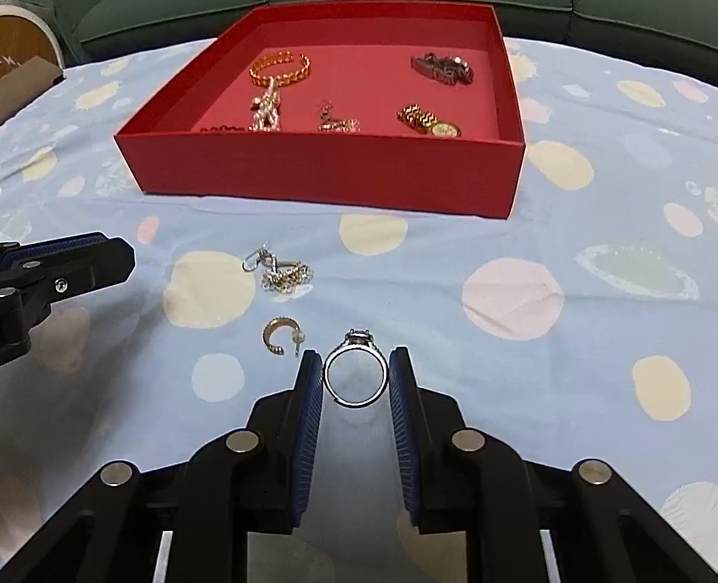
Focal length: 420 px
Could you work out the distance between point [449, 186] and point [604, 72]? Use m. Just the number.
0.267
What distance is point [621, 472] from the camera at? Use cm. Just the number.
13.2
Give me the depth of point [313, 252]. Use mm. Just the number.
211
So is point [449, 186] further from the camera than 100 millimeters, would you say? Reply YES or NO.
YES
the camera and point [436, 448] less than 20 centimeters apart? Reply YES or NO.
YES
